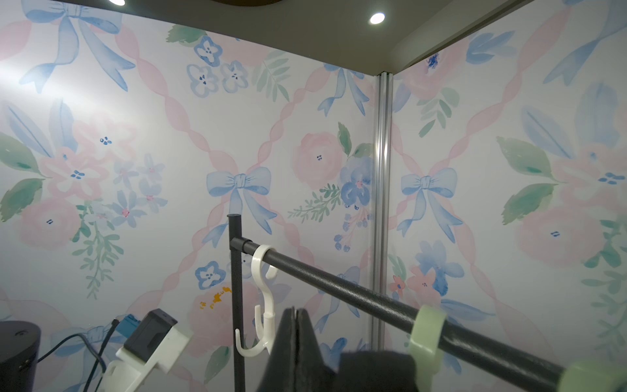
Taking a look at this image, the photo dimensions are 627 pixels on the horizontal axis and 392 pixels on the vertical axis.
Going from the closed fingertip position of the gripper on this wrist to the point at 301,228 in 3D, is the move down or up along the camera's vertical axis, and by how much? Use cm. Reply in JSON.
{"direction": "down", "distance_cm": 2.8}

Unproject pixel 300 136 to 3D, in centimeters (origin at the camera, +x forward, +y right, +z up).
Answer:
(55.2, 0.1, 14.0)

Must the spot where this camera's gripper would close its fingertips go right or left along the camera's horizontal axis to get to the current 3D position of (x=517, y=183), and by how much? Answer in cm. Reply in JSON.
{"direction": "right", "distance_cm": 37.5}

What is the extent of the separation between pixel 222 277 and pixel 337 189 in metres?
0.355

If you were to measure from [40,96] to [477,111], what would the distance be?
2.629 ft

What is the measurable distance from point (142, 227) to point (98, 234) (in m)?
0.075

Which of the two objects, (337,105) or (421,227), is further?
(337,105)

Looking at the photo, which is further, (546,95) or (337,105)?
(337,105)

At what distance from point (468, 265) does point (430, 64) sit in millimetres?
427

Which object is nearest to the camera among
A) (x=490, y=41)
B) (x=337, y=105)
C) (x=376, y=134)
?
(x=490, y=41)

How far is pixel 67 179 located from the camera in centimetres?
40.2

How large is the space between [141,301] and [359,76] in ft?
2.399

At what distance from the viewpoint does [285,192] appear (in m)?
0.546

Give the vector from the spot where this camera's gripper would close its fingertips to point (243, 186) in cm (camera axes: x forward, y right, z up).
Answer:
(41.1, -13.0, 7.3)

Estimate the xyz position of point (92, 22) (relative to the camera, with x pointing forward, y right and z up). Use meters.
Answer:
(0.392, -0.370, 0.292)

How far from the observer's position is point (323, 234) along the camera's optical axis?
59.9 centimetres

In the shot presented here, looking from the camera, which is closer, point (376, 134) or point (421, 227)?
point (421, 227)

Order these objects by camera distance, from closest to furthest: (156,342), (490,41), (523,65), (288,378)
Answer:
1. (288,378)
2. (156,342)
3. (523,65)
4. (490,41)

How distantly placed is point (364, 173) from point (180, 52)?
0.518 m

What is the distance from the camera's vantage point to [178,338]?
199 millimetres

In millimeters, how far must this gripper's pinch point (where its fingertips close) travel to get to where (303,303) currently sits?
541

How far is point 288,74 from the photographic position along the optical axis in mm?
528

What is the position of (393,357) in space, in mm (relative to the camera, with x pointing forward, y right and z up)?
(86, 37, -59)

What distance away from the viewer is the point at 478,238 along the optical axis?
0.431 m

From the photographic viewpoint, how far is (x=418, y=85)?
546 millimetres

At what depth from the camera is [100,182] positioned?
0.416 m

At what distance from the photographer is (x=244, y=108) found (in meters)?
0.495
